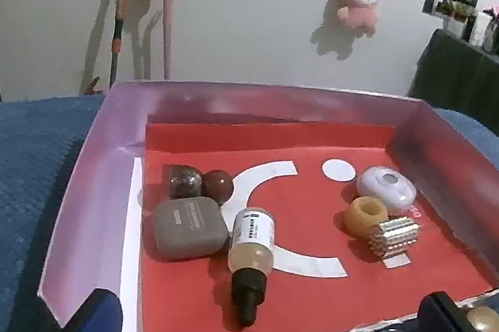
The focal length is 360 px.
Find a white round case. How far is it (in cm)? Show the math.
Position in the image: (388, 187)
Edges: (361, 173), (413, 204)
Size in the image = √((413 − 361)² + (204 − 173)²) = 61 px
Real size ≈ 5.2 cm
Depth = focal length × real size / size in the image = 360 × 5.2 / 61 = 30.7 cm
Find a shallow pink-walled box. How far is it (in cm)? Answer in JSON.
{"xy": [85, 193], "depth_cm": 20.4}
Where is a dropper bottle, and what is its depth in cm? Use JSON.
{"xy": [251, 251], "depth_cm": 21.1}
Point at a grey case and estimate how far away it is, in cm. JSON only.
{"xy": [190, 228], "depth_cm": 22.8}
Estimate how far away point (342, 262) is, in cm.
24.9
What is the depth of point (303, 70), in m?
1.402
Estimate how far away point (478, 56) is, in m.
1.111
